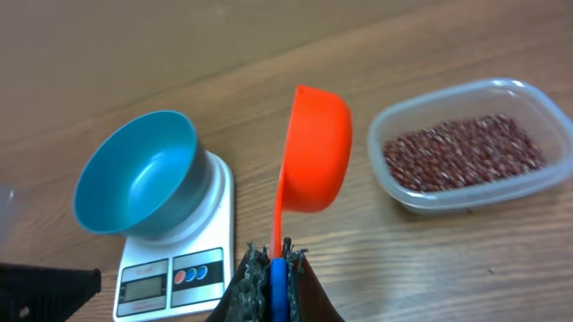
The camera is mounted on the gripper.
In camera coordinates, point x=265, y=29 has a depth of 52.0 cm.
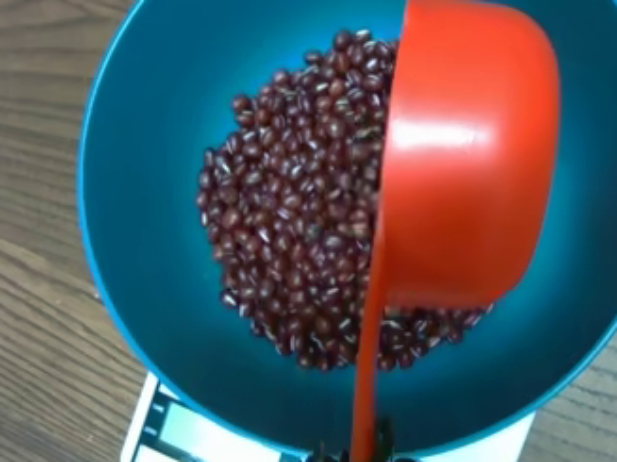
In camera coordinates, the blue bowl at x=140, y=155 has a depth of 21.0 cm.
